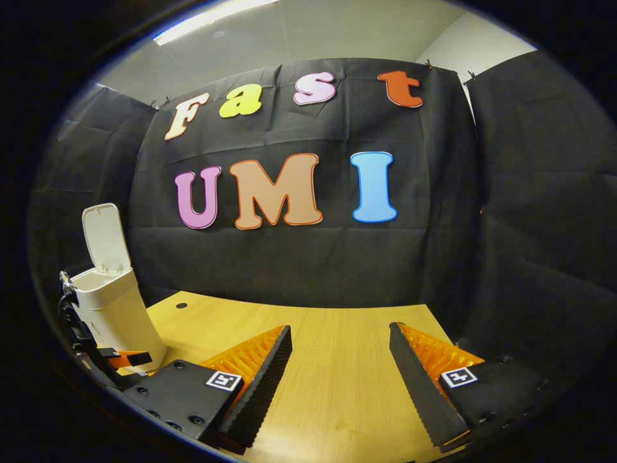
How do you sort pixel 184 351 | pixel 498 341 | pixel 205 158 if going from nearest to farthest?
pixel 184 351 → pixel 498 341 → pixel 205 158

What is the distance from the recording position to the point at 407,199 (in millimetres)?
723

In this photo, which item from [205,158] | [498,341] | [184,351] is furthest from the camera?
[205,158]

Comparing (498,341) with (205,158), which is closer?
(498,341)

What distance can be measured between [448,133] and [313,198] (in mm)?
665

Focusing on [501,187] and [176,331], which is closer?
[176,331]

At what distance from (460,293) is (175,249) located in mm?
1351

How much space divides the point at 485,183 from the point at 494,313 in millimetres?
628

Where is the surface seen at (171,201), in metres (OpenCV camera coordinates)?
(-0.692, -0.188, 0.903)

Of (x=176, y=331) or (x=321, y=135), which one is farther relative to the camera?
(x=321, y=135)

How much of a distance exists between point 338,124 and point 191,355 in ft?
3.299

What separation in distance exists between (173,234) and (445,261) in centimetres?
123.5

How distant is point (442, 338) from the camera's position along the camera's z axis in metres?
0.405

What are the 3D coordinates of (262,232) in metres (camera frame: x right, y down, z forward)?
(-0.182, 0.001, 0.822)

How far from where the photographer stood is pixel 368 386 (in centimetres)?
29.5

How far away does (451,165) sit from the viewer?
2.252 feet

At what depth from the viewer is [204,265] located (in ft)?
2.892

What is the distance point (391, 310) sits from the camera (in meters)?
0.631

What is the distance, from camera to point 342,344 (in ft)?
1.526

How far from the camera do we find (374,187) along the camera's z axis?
74.1cm

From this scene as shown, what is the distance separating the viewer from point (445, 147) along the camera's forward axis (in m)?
0.682

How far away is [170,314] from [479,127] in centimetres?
157.1

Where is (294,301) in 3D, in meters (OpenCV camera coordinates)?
(-0.059, 0.315, 0.813)
